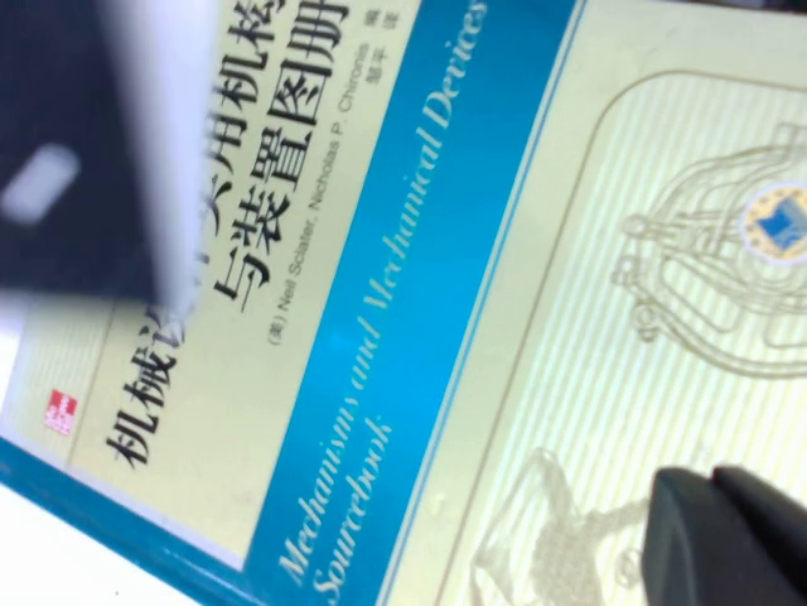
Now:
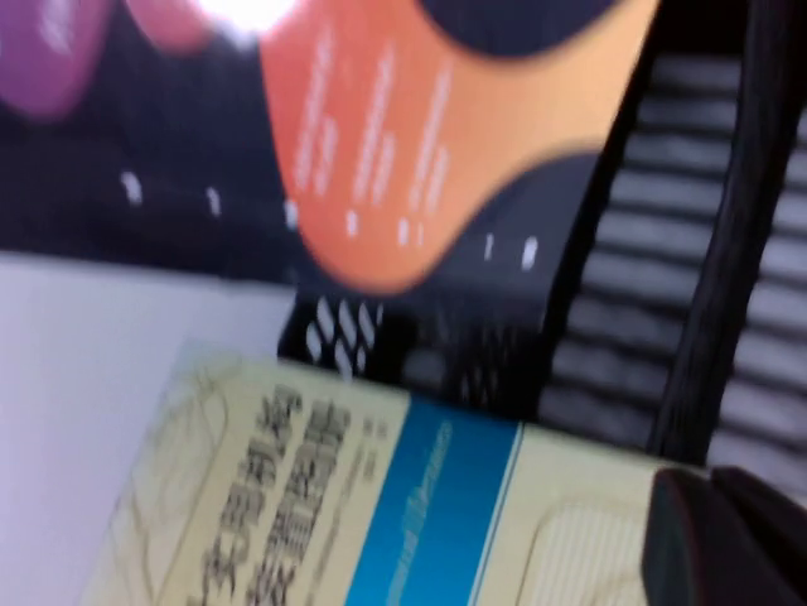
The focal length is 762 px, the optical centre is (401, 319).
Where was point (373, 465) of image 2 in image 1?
[381, 62]
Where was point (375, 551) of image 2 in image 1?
[383, 165]
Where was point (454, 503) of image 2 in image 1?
[484, 98]
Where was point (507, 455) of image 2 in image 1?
[557, 29]
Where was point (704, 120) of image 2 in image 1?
out of view
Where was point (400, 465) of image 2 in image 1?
[414, 58]
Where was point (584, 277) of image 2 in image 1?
out of view
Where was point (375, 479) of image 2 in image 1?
[382, 79]
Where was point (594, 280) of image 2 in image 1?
out of view
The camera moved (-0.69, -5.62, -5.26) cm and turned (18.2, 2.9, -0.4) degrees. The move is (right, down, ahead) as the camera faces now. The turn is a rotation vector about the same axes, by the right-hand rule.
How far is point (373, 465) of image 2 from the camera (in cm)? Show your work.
Same point in image 1: (381, 62)
Lens distortion: small
With the camera's turn undone = (381, 62) rotated by (-18.2, -2.9, 0.4) degrees = (345, 313)
Disparity in y = 313 - 465 = -152 px
Pixels from centre = 313 - 319 = -6 px
Depth = (focal length * move down - pixels from centre * move ahead) / disparity = (762 * (-5.62) - (-6) * (-5.26)) / (-152) = (-4282.44 - 31.56) / (-152) = -4314 / (-152) = 28.4 cm
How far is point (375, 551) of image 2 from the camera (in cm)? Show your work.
Same point in image 1: (383, 165)
Lens distortion: small
With the camera's turn undone = (383, 165) rotated by (-18.2, -2.9, 0.4) degrees = (345, 409)
Disparity in y = 409 - 551 = -142 px
Pixels from centre = 409 - 319 = 90 px
Depth = (focal length * move down - pixels from centre * move ahead) / disparity = (762 * (-5.62) - 90 * (-5.26)) / (-142) = (-4282.44 - (-473.4)) / (-142) = -3809.04 / (-142) = 26.8 cm
